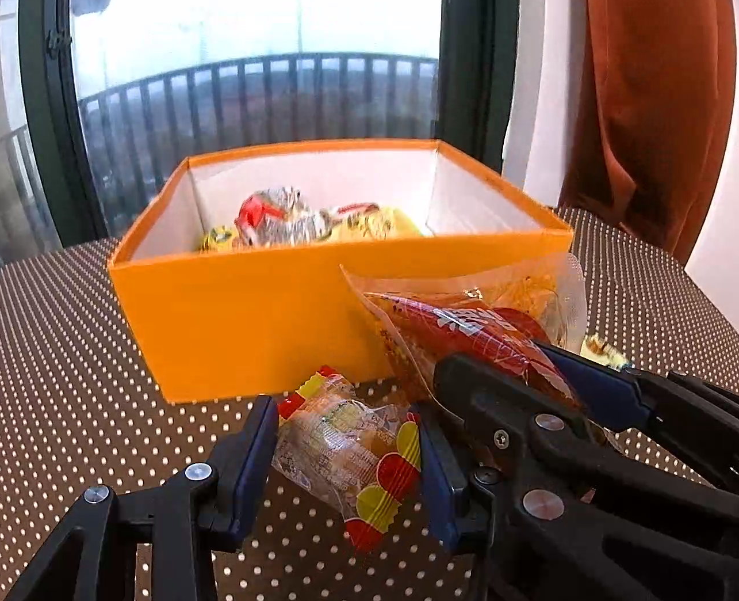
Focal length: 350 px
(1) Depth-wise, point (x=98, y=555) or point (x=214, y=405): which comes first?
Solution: Point (x=98, y=555).
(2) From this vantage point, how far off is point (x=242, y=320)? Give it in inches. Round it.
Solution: 7 in.
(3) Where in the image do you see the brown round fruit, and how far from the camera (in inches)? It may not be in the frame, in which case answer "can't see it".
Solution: can't see it
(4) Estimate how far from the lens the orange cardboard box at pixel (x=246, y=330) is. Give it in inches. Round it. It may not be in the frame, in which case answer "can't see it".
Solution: 8 in.
